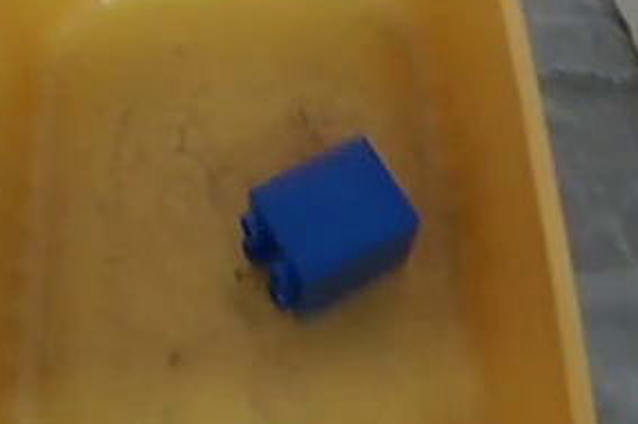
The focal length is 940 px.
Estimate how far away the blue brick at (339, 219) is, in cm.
27.4
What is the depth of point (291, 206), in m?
0.26
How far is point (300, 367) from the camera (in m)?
0.27
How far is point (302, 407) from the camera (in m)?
0.26
